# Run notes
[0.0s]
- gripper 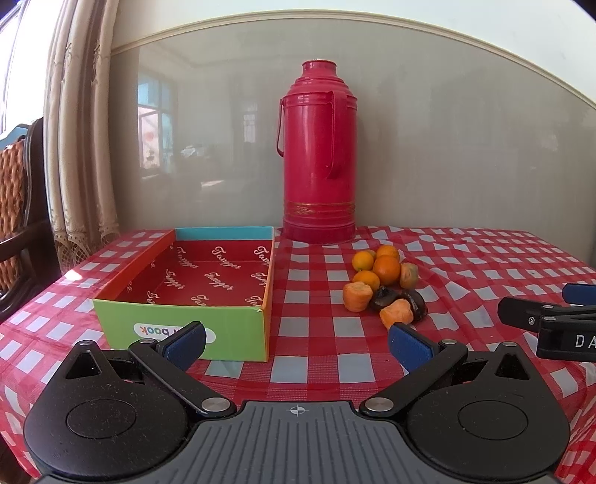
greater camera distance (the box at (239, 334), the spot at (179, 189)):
the spot at (179, 189)
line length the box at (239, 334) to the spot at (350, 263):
26.8 centimeters
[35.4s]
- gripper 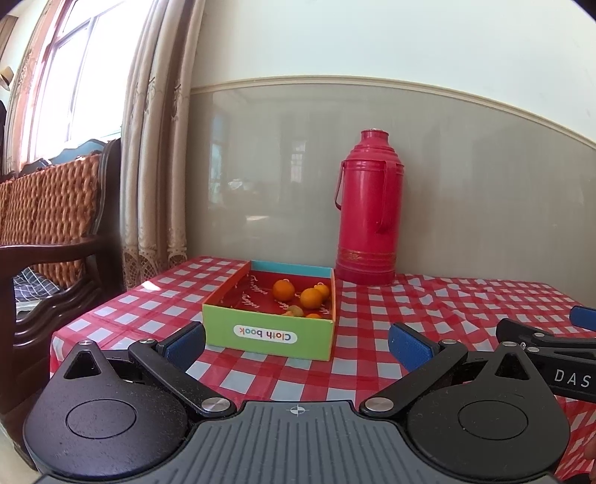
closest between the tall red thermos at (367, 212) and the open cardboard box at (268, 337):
the open cardboard box
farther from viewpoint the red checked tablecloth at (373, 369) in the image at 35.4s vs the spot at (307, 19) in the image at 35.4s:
the spot at (307, 19) in the image at 35.4s
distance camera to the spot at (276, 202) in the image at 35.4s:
79.1 centimeters
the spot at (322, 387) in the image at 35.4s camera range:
28.1 centimeters
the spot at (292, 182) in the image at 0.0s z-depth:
51.7 centimeters
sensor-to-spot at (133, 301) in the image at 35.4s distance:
44.6 centimeters
